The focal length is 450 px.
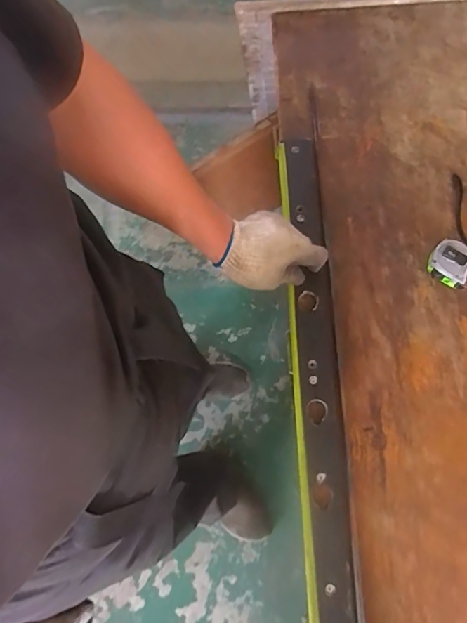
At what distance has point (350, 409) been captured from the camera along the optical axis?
593mm

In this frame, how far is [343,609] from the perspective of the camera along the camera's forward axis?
1.721ft

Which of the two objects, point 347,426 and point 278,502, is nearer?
point 347,426

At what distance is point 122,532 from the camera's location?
0.385 meters

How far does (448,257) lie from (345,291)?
0.151 meters

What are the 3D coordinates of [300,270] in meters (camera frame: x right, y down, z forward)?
(0.098, -0.059, 0.617)

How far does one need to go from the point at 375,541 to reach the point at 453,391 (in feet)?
0.692

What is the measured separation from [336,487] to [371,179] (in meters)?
0.442

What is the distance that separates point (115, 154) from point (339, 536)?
1.609 feet

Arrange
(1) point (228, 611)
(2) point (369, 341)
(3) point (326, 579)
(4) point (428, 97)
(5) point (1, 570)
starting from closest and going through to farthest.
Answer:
(5) point (1, 570)
(3) point (326, 579)
(2) point (369, 341)
(4) point (428, 97)
(1) point (228, 611)

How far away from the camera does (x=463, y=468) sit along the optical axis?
1.807ft

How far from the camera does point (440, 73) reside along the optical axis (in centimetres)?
69.9

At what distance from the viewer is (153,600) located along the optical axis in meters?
1.266

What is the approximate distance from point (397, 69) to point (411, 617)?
0.793 m

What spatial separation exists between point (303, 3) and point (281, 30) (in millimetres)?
66

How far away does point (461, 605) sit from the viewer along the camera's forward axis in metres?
0.515

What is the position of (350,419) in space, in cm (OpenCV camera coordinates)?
(15.9, 14.1, 59.0)

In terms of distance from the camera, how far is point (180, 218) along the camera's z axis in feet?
1.634

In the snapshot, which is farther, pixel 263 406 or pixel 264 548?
pixel 263 406

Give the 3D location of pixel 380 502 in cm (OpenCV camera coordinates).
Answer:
(18.6, 23.5, 55.5)

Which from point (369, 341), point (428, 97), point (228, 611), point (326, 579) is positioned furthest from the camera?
point (228, 611)

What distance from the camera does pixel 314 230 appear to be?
66.3cm

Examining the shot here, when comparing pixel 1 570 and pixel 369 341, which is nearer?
pixel 1 570
